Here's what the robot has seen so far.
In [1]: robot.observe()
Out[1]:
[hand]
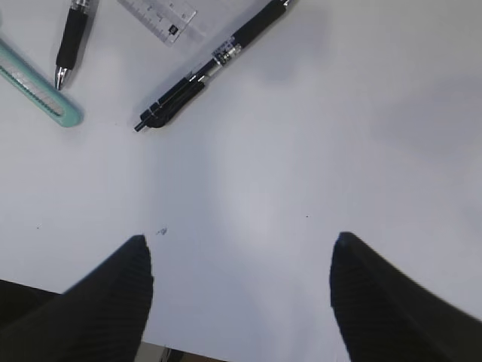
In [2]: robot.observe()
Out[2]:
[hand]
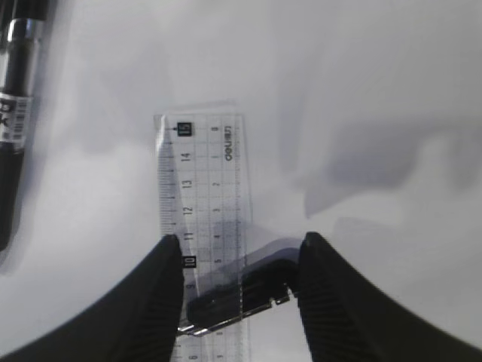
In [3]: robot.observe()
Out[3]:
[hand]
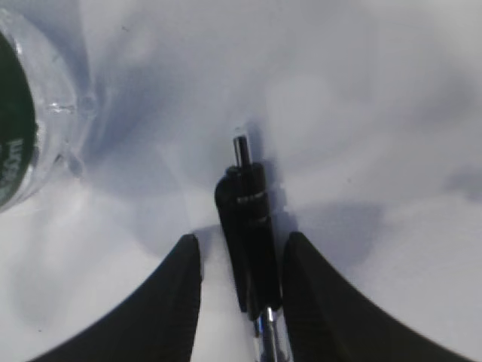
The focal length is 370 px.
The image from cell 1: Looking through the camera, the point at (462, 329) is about 6.8 centimetres away.
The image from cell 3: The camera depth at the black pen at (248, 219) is 11.0 centimetres.
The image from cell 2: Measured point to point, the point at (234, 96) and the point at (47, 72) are 6.3 centimetres apart.
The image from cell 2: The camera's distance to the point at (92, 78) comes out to 12.5 centimetres.
